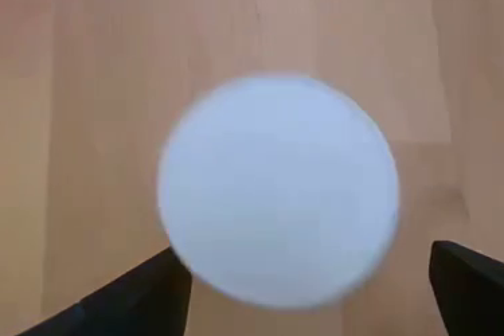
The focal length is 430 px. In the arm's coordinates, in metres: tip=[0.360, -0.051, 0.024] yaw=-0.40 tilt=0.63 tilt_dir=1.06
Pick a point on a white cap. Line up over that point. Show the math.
White cap: at (277, 191)
Spot straight below the gripper: (316, 262)
Error right in the picture ≈ -0.013 m
Error up in the picture ≈ 0.010 m
Picture right, in the arm's axes = (cos(yaw), sin(yaw)) = (cos(-0.40), sin(-0.40)) = (0.921, -0.389)
Picture up, in the arm's axes = (-sin(yaw), cos(yaw)) = (0.389, 0.921)
Move = error right × picture right + error up × picture up = -0.013 × (0.921, -0.389) + 0.010 × (0.389, 0.921) = (-0.008, 0.014) m
New position = tip + move = (0.360, -0.051) + (-0.008, 0.014) = (0.352, -0.037) m
Length of the move = √((-0.008)² + 0.014²) = 0.016 m
Already lined up (within 0.02 m)? 0.016 < 0.02, so yes
